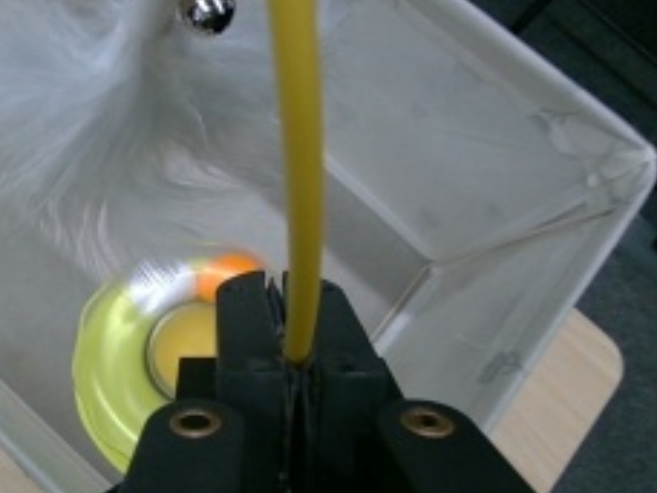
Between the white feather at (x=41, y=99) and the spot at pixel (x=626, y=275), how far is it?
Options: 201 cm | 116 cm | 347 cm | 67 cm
116 cm
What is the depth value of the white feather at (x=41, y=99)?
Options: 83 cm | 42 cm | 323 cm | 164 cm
42 cm
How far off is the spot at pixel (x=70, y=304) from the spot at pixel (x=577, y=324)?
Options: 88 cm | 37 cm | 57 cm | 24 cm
37 cm
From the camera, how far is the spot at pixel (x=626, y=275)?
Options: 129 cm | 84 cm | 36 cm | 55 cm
129 cm
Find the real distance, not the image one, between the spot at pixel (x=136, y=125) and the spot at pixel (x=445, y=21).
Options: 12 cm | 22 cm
22 cm
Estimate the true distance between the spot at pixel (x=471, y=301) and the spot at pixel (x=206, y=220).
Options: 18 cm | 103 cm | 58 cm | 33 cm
18 cm
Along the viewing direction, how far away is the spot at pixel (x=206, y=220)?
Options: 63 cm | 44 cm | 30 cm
44 cm
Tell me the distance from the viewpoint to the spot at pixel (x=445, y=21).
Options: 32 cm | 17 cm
32 cm
